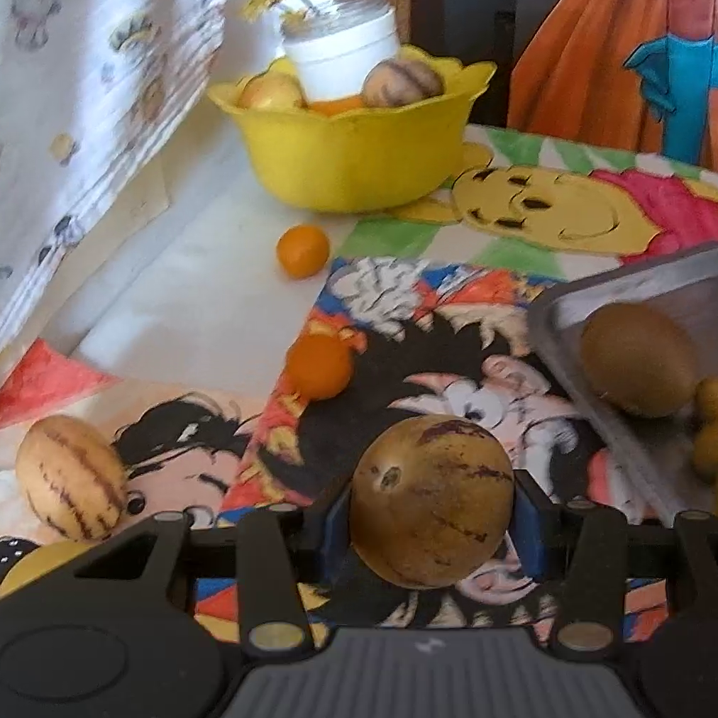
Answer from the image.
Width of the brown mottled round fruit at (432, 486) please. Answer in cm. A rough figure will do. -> Approx. 4 centimeters.
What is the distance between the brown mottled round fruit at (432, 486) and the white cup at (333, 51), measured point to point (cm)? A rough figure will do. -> Approx. 30 centimeters.
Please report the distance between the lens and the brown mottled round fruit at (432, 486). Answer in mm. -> Approx. 122 millimeters.
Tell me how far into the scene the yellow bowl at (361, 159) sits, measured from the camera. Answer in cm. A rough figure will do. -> Approx. 33 centimeters.
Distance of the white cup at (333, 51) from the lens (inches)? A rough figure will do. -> Approx. 12 inches.
